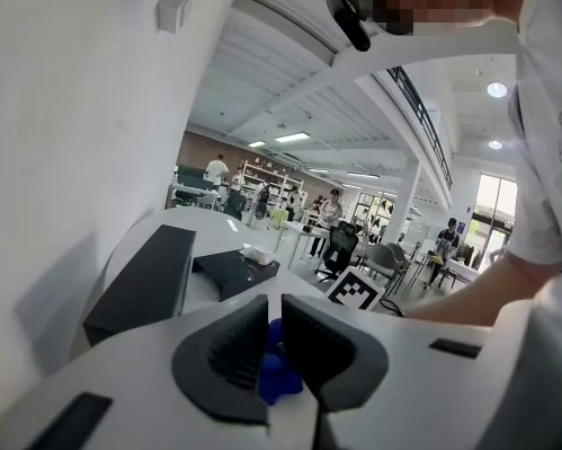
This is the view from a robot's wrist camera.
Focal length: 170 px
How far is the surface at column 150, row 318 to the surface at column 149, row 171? Somewhere around 2.5 ft.
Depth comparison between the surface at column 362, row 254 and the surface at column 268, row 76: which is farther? The surface at column 362, row 254 is further.
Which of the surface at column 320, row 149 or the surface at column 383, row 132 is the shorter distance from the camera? Closer: the surface at column 383, row 132
